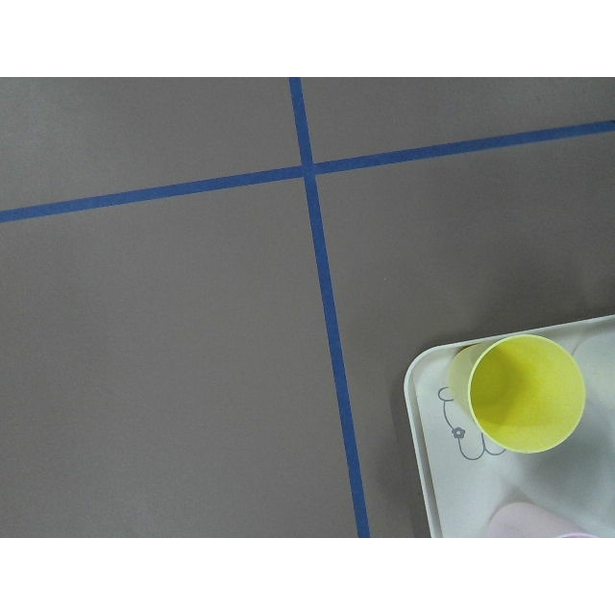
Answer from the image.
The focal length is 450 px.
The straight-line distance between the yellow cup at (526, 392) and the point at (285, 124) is 297 millimeters.
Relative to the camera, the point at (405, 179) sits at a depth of 383 millimeters.
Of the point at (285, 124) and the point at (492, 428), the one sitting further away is the point at (285, 124).
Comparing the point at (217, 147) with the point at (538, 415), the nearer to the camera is the point at (538, 415).
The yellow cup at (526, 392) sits 352 millimeters from the camera.
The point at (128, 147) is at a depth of 386 millimeters.
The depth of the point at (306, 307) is 380 millimeters.
